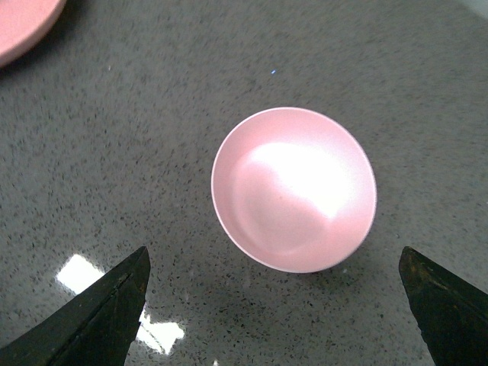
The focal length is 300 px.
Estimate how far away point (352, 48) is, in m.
0.313
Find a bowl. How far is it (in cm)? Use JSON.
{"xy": [293, 186], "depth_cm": 25.9}
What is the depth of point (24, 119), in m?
0.243
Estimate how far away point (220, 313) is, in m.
0.225
